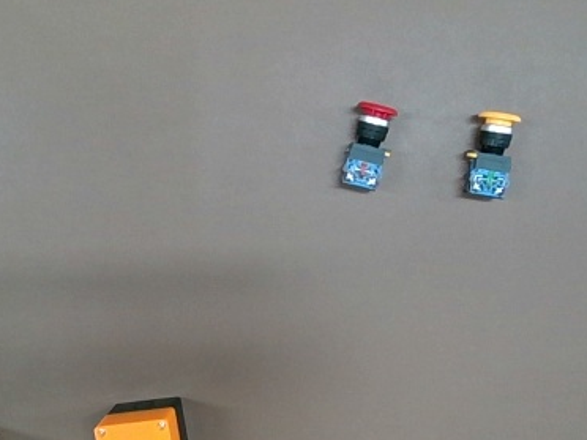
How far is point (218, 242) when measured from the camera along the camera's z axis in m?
0.608

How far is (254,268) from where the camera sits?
609mm

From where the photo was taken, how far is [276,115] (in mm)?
598

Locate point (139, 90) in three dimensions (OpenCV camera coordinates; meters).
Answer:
(-0.148, -0.123, 0.601)

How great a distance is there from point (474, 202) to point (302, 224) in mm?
169

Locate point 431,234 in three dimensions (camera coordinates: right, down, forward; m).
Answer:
(0.135, 0.015, 0.601)

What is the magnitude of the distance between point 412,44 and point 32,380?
1.669 ft

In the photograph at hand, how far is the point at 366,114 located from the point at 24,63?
0.332 metres

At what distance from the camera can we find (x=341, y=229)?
0.603 metres

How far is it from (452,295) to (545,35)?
260mm

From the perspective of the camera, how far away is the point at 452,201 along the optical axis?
0.598 meters

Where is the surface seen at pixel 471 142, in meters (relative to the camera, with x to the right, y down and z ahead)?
(0.170, -0.073, 0.594)

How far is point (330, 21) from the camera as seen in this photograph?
0.591 meters

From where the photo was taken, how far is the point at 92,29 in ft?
1.964

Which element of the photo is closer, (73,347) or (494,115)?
(494,115)

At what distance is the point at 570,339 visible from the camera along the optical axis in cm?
60.3

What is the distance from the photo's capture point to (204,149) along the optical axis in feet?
1.978

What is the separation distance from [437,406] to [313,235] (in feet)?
0.715

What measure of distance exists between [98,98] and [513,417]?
0.524 meters

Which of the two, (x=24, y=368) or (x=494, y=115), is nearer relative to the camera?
(x=494, y=115)
